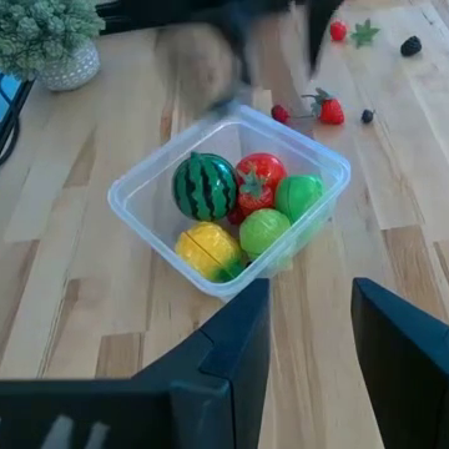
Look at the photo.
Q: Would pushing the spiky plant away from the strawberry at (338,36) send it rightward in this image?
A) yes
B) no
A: B
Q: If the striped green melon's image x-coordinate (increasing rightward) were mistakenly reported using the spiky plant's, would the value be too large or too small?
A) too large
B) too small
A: B
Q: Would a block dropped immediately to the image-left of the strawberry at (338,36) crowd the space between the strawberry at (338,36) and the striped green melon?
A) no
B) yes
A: B
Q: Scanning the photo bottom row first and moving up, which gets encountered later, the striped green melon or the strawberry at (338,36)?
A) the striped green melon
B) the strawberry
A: B
